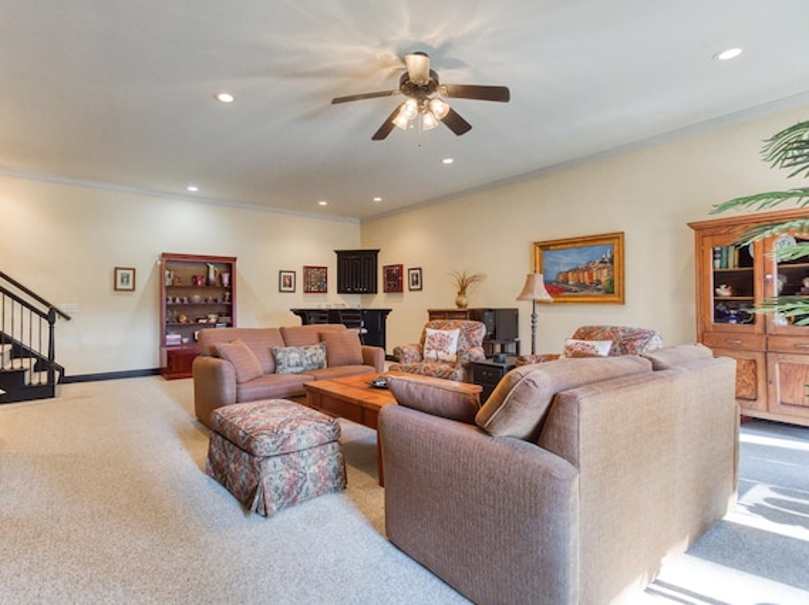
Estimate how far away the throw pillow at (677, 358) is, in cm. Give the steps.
Edge pixels: (640, 355), (714, 357)
True span ~ 36.1 cm
Apparent span = sqrt((714 - 640)**2 + (357 - 355)**2) = 74 px
Focal length ~ 420 px
Depth = focal length * true span / apparent span = 420 * 36.1 / 74 = 204.9 cm
